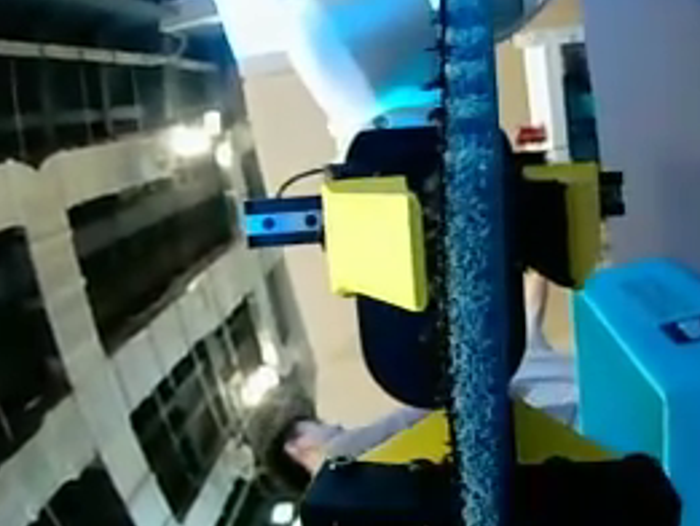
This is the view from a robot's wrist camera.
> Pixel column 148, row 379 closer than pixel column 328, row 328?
No.
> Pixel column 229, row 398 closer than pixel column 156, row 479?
No.
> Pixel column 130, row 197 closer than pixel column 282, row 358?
Yes.
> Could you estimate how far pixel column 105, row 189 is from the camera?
Approx. 4.80 meters.
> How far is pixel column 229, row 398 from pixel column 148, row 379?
Approx. 1.33 meters.
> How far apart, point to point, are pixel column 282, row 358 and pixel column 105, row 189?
Approx. 3.08 meters.
